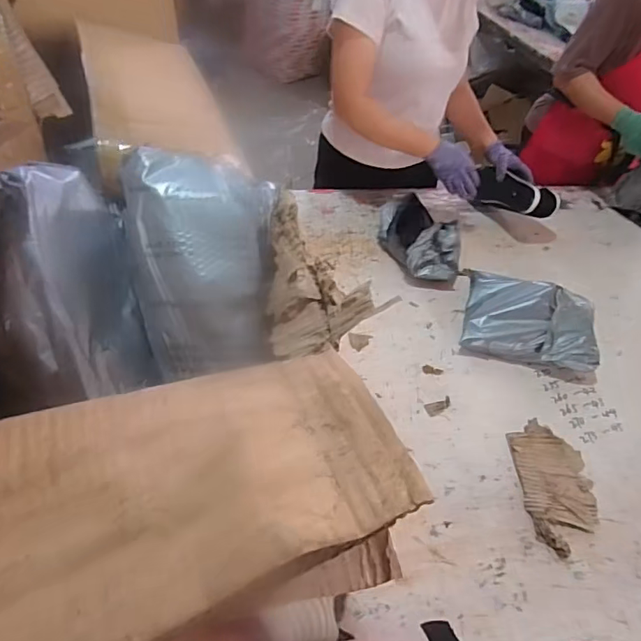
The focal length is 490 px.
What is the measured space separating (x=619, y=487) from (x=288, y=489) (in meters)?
0.80

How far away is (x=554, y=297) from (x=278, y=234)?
2.481 ft

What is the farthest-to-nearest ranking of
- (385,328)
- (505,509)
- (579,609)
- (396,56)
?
(396,56)
(385,328)
(505,509)
(579,609)

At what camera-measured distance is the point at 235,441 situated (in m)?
0.28

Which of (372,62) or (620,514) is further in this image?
(372,62)

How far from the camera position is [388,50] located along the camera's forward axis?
3.679 ft

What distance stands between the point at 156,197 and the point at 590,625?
0.78 meters

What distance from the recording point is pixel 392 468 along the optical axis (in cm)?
25.5

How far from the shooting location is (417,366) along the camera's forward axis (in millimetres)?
975

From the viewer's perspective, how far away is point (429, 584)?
0.68m

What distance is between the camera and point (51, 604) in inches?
9.10

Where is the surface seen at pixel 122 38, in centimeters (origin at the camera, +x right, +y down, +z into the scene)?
(-25.4, -36.2, 63.5)

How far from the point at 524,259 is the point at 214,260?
1001 mm

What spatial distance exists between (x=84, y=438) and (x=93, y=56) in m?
0.48

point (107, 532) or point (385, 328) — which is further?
point (385, 328)

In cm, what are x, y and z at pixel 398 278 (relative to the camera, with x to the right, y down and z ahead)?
(18.1, -9.8, 115.1)

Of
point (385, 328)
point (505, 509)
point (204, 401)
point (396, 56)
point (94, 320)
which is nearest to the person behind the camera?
point (204, 401)

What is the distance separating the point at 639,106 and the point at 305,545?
5.432 feet

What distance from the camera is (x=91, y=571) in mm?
238

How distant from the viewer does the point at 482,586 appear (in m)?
0.70

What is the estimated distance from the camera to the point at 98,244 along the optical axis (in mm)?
431

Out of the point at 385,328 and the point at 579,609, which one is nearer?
the point at 579,609

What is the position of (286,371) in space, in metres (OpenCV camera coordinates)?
(-0.023, 0.034, 0.331)
